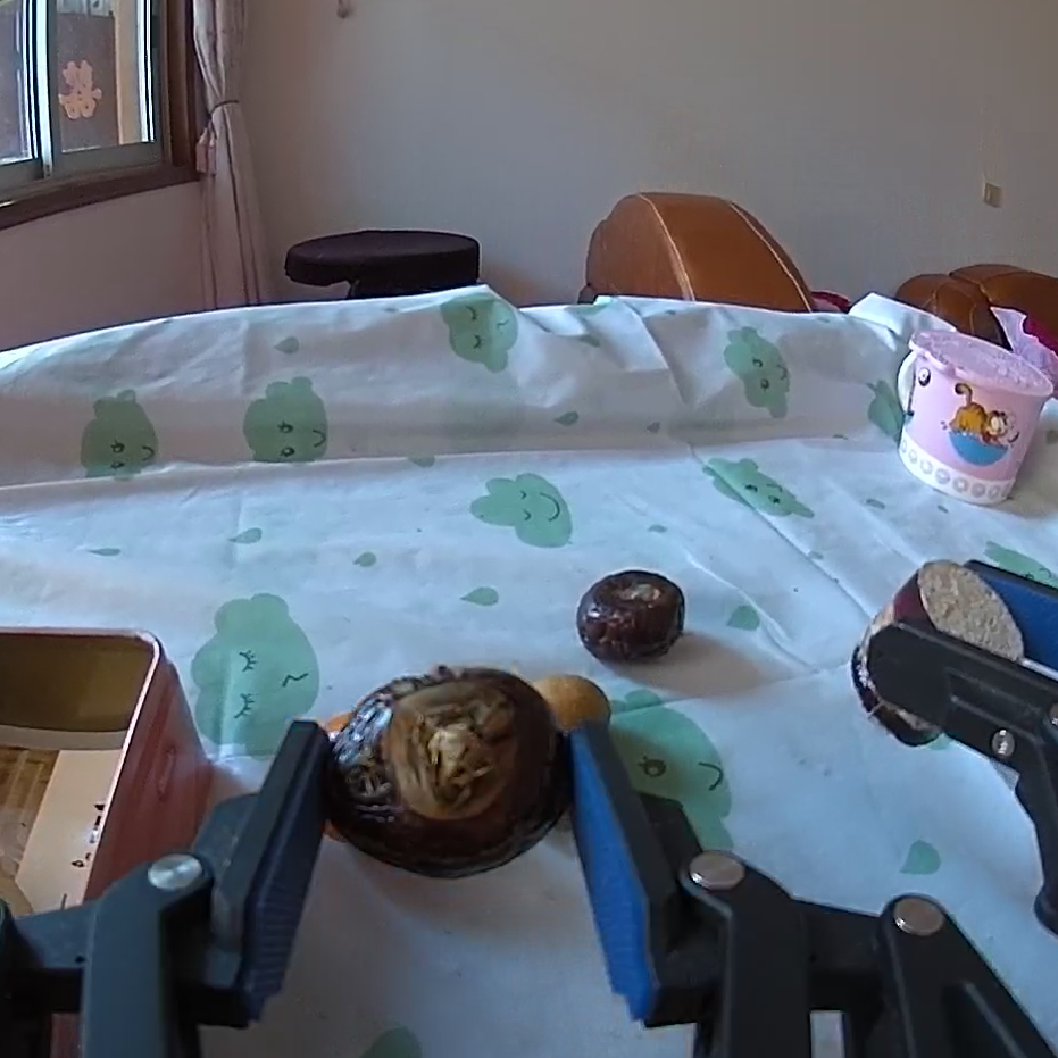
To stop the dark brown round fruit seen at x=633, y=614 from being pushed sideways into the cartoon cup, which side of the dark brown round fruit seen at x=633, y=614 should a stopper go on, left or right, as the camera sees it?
right

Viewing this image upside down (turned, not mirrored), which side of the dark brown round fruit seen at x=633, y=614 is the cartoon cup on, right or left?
left

